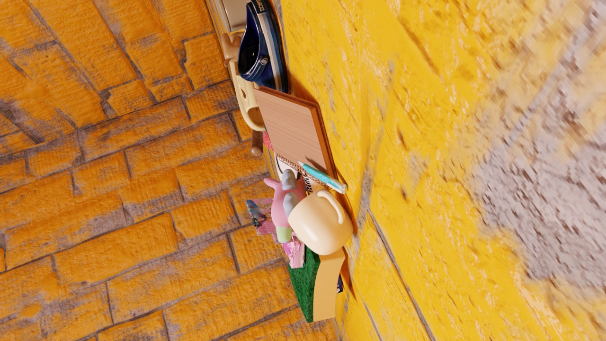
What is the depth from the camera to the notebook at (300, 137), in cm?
82.2
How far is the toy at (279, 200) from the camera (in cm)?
96.9
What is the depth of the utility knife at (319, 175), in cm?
75.9
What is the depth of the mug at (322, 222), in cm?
79.0
